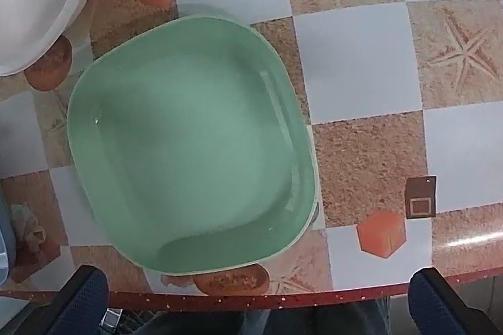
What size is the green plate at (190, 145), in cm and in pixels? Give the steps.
Physical span ≈ 15.1 cm
Opposite edges: (151, 30), (232, 267)
Span in the image = √((232 - 151)² + (267 - 30)²) = 250 px
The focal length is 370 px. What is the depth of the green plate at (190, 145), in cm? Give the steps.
Distance from the camera = focal length × physical span / span in the image = 370 × 15.1 / 250 = 22.3 cm
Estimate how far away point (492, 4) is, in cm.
17.0
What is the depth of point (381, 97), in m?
0.200
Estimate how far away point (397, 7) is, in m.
0.184
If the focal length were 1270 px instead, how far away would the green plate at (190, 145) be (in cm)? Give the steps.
Distance from the camera = focal length × physical span / span in the image = 1270 × 15.1 / 250 = 76.7 cm
